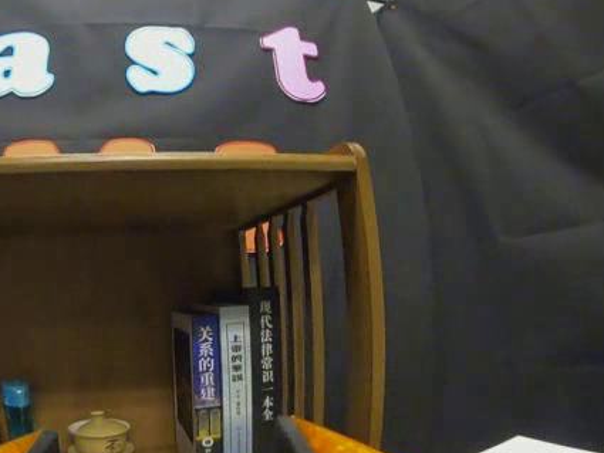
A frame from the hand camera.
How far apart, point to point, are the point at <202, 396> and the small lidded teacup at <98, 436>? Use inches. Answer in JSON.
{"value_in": 7.6}

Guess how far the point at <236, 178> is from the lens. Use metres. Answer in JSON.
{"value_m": 0.361}

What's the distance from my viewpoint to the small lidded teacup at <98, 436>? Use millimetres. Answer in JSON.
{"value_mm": 502}

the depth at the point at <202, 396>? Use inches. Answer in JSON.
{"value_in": 18.0}

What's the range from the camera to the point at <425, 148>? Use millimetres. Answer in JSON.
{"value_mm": 1376}

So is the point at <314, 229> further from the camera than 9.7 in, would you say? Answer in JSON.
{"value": true}

